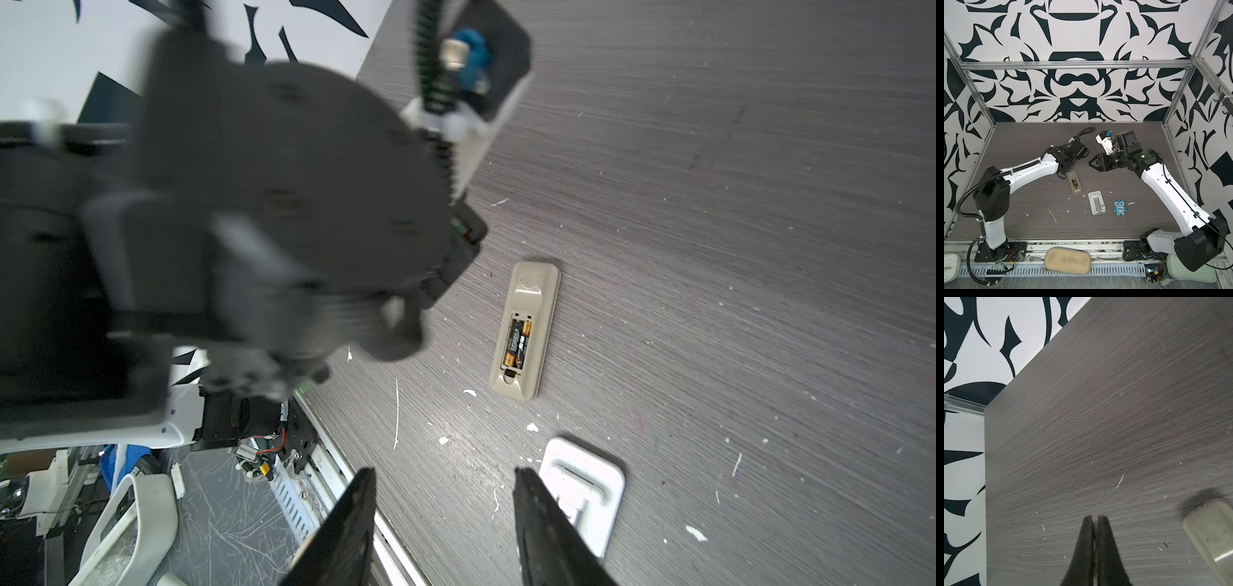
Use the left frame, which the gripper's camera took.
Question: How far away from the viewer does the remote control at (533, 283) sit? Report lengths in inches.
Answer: 13.3

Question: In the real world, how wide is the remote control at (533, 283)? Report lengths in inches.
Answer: 2.0

